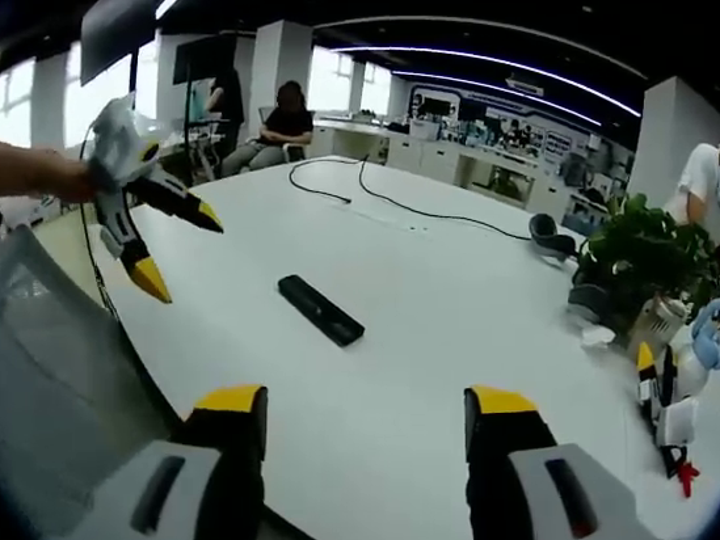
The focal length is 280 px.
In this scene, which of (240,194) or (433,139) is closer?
(240,194)

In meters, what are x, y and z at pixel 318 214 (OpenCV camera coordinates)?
(-0.101, -0.134, 0.650)

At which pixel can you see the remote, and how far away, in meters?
(321, 311), 0.353 meters

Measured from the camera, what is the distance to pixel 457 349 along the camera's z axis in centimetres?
33.7

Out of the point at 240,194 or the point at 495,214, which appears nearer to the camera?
the point at 240,194

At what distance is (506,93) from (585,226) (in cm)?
430.2

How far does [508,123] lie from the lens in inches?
179.84

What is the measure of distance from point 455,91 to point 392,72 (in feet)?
5.396

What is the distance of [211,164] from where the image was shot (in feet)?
6.790

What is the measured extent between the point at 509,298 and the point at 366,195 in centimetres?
51.6

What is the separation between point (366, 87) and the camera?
18.341ft

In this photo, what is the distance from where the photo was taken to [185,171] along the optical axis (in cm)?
198.0

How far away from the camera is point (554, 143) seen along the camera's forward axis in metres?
4.619

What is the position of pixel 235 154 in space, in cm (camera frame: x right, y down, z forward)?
(-107.1, -98.6, 203.9)

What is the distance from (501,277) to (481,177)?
430.7 cm

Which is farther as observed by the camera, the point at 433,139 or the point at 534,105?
the point at 534,105

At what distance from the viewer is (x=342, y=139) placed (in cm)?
313.5

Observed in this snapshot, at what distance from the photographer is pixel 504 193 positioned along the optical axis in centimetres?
407.7
